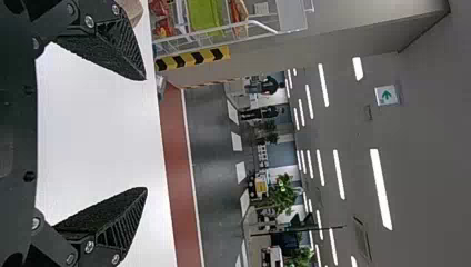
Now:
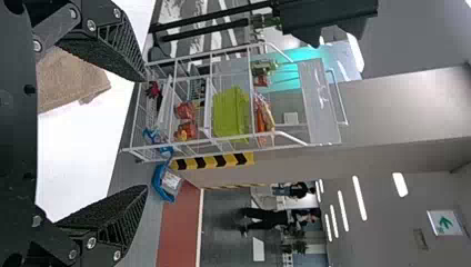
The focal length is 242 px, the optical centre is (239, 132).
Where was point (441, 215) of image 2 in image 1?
[385, 89]
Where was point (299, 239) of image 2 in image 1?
[271, 132]
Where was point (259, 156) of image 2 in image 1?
[234, 49]
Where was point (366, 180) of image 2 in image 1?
[329, 67]
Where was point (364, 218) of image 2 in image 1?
[327, 104]
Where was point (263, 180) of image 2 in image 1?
[238, 75]
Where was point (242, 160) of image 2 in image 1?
[219, 55]
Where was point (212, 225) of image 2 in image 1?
[195, 122]
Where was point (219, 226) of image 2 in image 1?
[201, 122]
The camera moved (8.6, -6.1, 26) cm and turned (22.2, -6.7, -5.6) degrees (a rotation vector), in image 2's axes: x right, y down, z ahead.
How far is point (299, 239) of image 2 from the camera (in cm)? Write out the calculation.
Same point in image 1: (271, 132)
Lens distortion: small
With the camera's turn undone = (271, 132) rotated by (-22.2, 6.7, 5.6) degrees = (300, 237)
Shift in y = 237 - 239 = -2 px, too small to triangulate
Depth ≈ 1319.5 cm
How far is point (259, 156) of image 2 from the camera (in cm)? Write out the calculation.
Same point in image 1: (234, 49)
Lens distortion: small
With the camera's turn undone = (234, 49) rotated by (-22.2, 6.7, 5.6) degrees = (265, 147)
Shift in y = 147 - 156 = -9 px, too small to triangulate
Depth ≈ 215.7 cm
